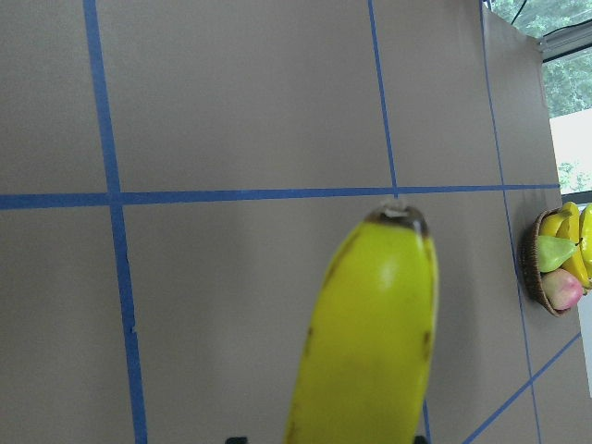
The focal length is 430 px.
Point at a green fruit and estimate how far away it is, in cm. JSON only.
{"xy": [553, 250], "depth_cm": 86.6}
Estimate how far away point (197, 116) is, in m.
0.396
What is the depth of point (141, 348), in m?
0.338
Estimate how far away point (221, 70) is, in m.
0.420
